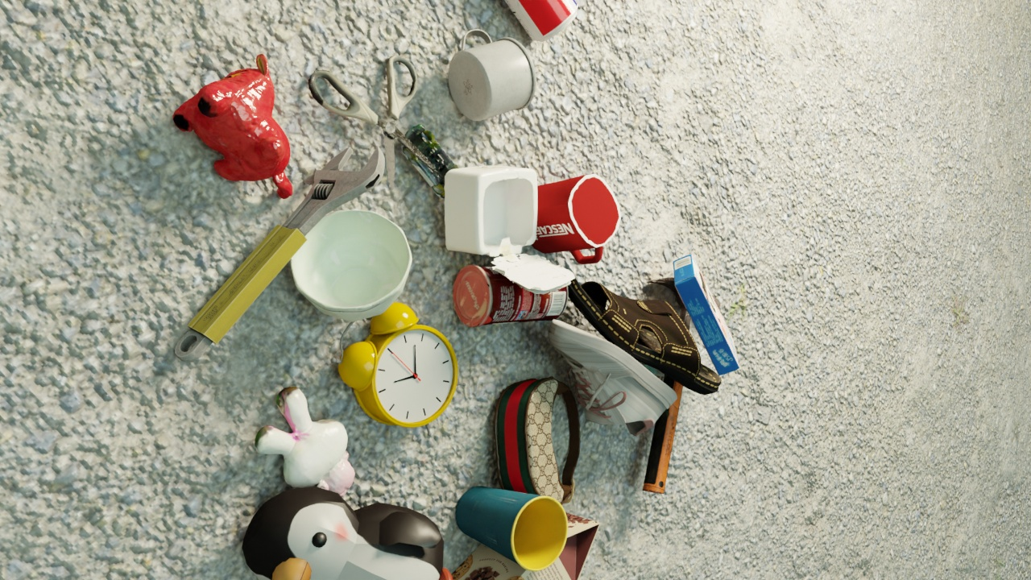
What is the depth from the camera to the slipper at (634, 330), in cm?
95.7
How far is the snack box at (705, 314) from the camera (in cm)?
102.9
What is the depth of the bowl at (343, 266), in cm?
74.3
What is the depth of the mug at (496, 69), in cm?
85.8
